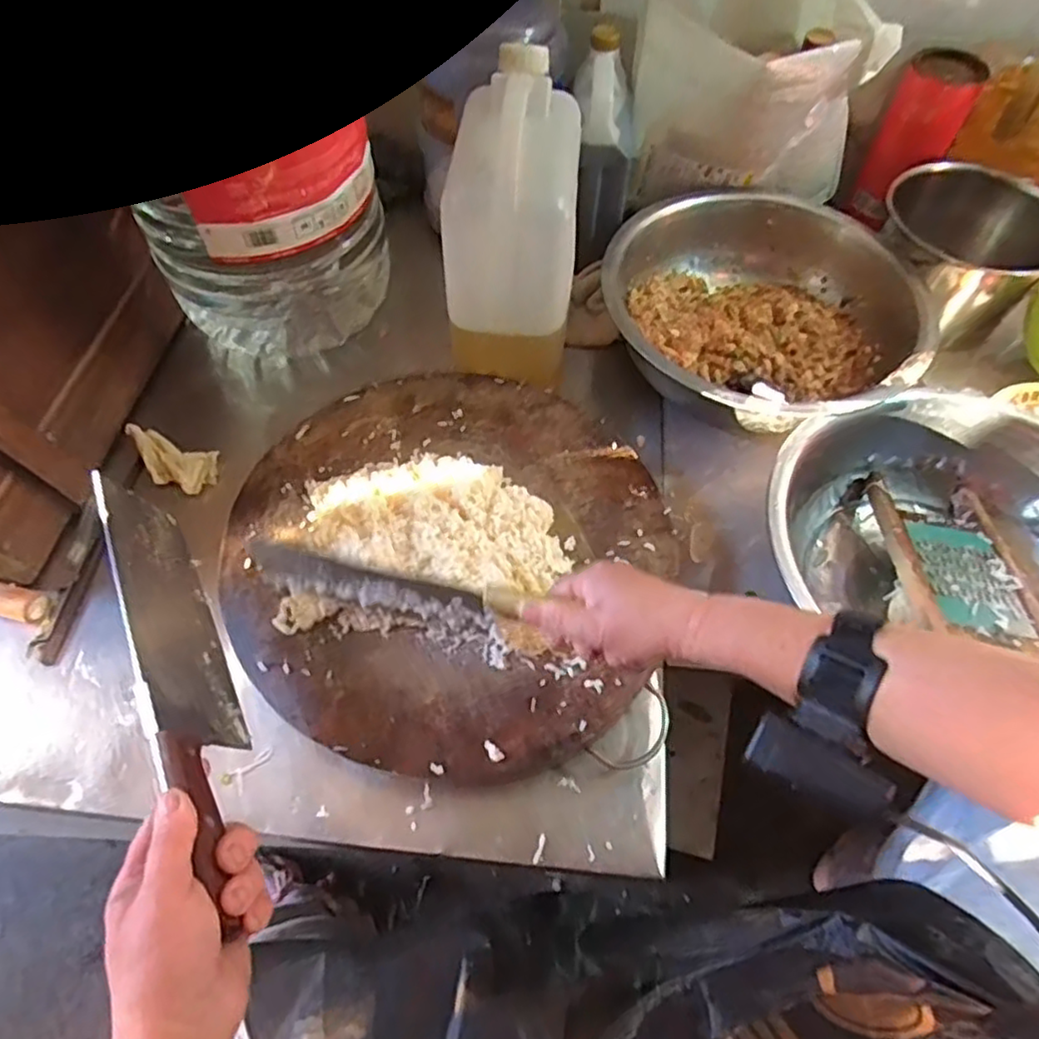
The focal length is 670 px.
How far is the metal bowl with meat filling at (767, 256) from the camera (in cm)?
74.3
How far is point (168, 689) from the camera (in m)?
0.426
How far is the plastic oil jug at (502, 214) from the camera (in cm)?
64.9
